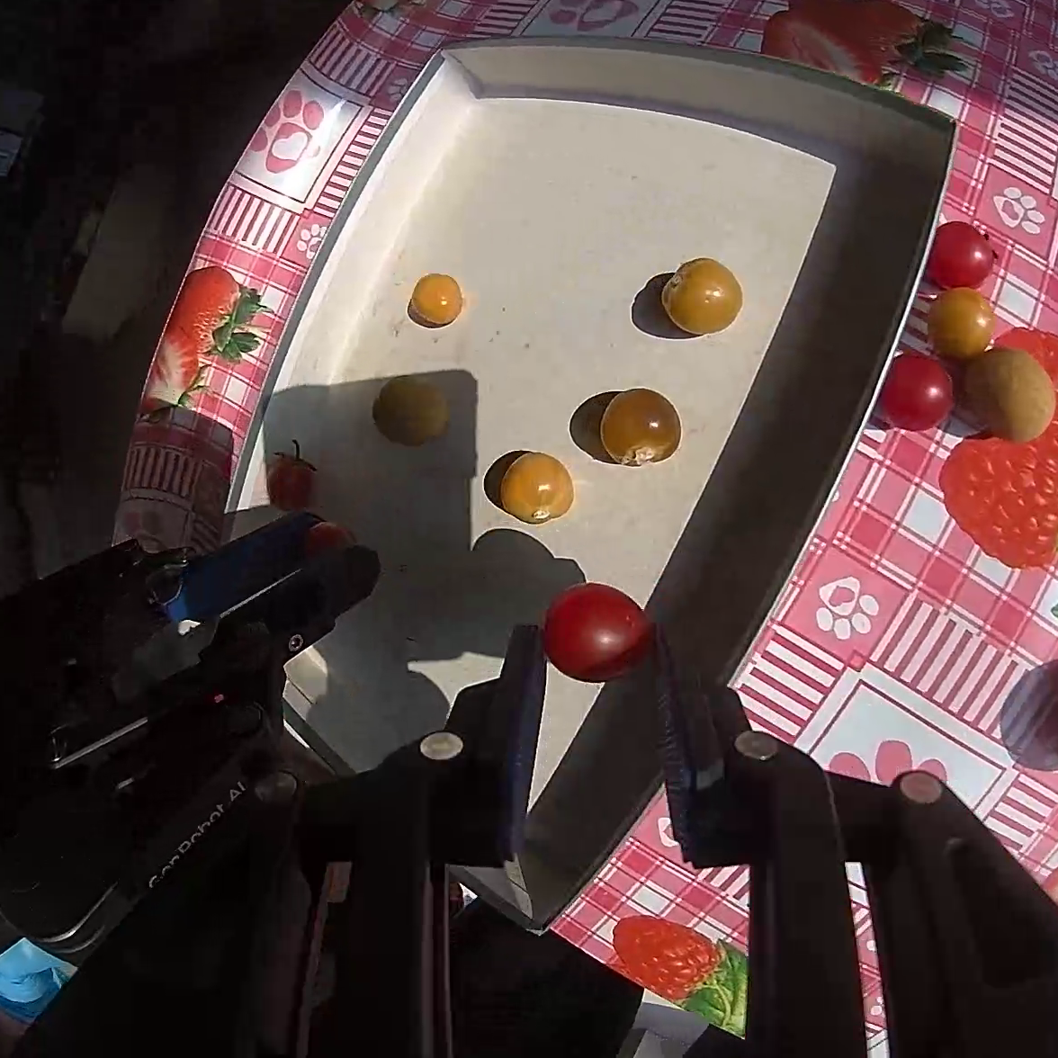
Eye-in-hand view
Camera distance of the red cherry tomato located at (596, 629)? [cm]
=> 11.4 centimeters.
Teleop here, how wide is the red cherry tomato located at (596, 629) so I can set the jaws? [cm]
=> 2.2 centimeters.
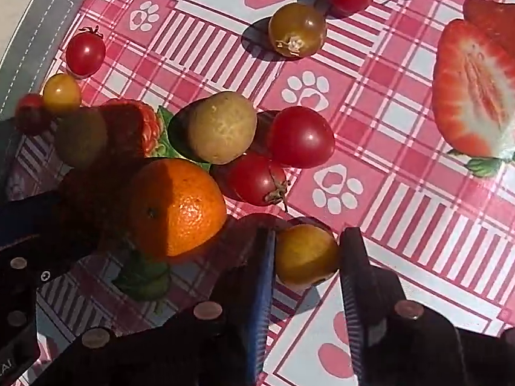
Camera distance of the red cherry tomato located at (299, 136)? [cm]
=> 12.8 centimeters.
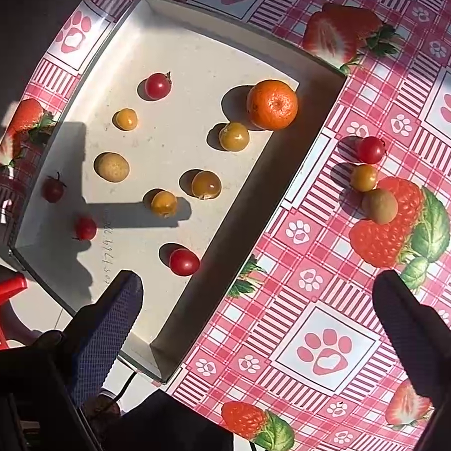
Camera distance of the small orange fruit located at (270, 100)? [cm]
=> 21.8 centimeters.
